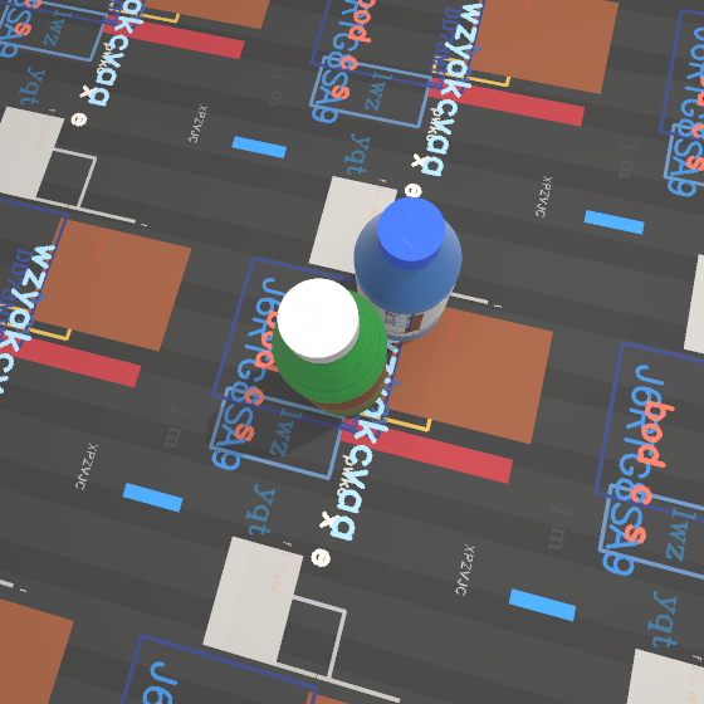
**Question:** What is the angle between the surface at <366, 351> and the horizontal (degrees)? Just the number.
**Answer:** 67

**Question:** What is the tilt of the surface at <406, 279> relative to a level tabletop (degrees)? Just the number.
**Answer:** 58

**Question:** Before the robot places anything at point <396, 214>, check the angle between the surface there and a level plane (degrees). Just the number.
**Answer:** 0

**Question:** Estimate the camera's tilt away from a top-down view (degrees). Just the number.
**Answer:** 11

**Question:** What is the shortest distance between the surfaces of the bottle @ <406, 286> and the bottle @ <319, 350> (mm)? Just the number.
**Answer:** 8

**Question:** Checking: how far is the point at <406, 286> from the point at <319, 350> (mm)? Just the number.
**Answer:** 81

